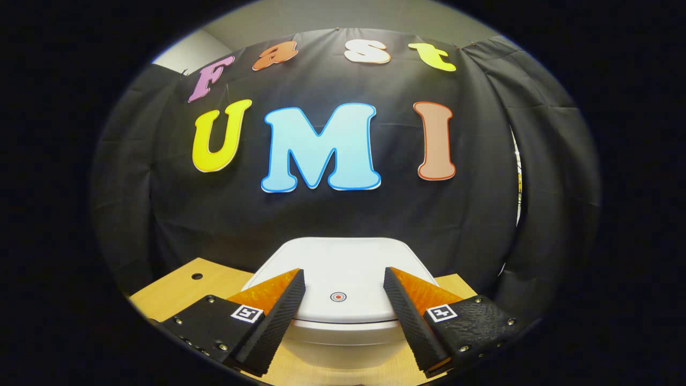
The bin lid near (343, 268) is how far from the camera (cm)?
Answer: around 19.2 centimeters
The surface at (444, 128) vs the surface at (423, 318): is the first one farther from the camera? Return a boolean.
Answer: true
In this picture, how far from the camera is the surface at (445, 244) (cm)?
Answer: around 50.6 centimeters
